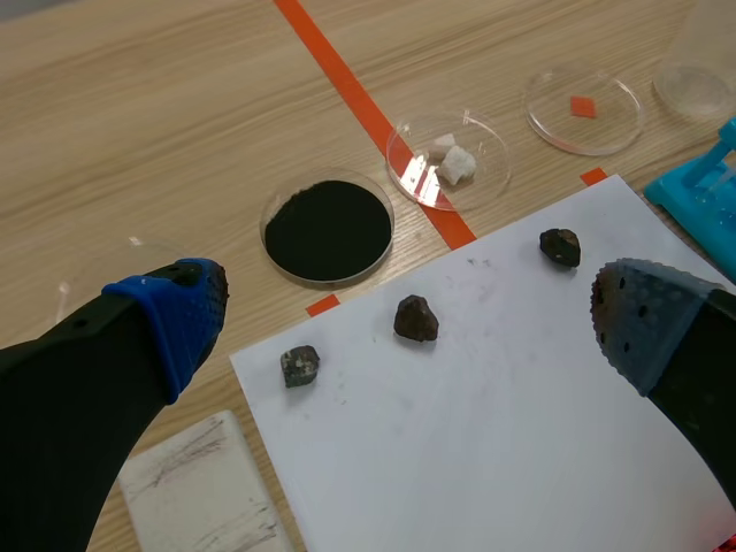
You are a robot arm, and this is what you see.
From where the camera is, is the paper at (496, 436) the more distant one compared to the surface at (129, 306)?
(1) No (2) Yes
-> 2
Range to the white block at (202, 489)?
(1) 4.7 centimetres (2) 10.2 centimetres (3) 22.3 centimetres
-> 3
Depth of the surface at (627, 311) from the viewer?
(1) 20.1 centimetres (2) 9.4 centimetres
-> 2
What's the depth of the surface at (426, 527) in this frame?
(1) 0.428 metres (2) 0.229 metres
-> 2
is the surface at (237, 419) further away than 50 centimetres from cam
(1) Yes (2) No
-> 2
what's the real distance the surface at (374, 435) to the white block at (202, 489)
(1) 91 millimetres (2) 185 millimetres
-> 1
